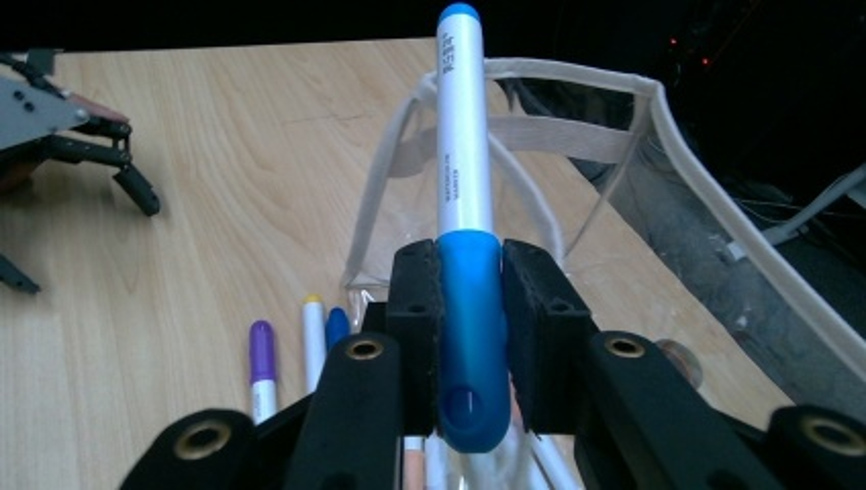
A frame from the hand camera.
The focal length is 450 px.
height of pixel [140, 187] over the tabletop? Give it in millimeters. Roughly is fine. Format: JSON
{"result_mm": 29}
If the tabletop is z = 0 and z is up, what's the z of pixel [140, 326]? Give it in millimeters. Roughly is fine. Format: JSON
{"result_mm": 0}
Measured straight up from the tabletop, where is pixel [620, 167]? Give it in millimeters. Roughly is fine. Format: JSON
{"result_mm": 145}
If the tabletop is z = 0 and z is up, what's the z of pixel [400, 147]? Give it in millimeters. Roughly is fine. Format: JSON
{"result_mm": 169}
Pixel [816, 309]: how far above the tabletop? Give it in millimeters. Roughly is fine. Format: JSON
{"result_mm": 207}
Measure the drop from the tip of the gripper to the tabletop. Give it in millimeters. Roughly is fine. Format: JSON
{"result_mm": 228}
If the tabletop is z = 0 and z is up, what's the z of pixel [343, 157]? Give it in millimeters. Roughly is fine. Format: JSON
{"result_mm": 0}
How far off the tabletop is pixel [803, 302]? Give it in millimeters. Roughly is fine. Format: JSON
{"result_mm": 205}
